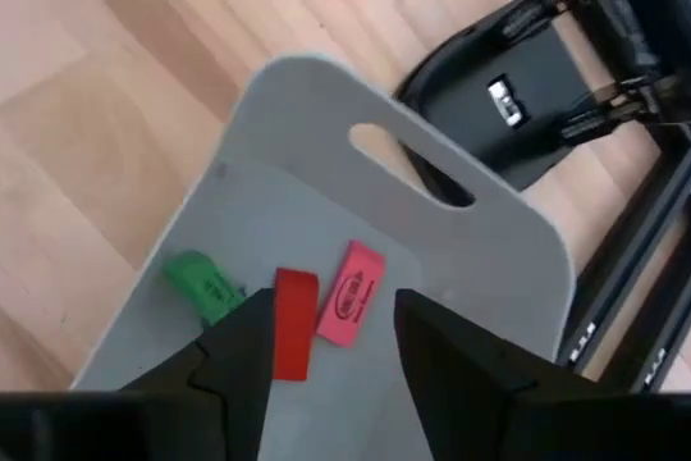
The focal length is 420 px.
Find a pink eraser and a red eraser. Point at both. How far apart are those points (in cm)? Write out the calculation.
Pink eraser: at (347, 296), depth: about 20.4 cm
Red eraser: at (294, 323), depth: about 18.5 cm
Gap in the image plane: about 2.7 cm
Depth gap = 20.4 - 18.5 = 1.9 cm
Distance = sqrt(gap in the image plane^2 + depth gap^2) = sqrt(2.7^2 + 1.9^2) = 3.3 cm
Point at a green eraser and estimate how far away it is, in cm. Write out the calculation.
Pixel: (200, 284)
Edges: (185, 296), (219, 270)
Apparent span = sqrt((219 - 185)^2 + (296 - 270)^2) = 43 px
Physical span: about 1.7 cm
Depth = focal length * physical span / apparent span = 420 * 1.7 / 43 = 16.6 cm
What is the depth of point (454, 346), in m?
0.07
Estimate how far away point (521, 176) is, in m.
0.25
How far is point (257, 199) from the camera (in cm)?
20.0
